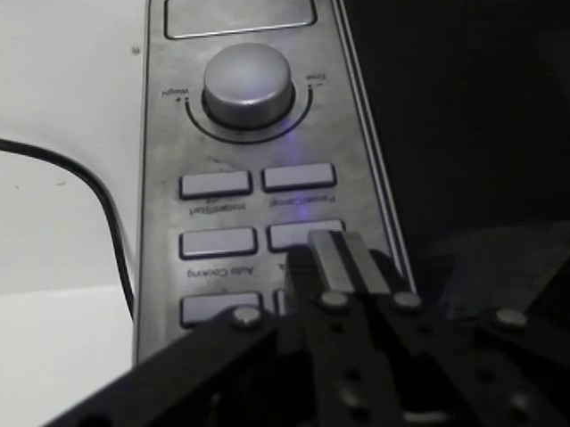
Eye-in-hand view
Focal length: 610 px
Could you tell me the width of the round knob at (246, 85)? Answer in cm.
approximately 3.1 cm
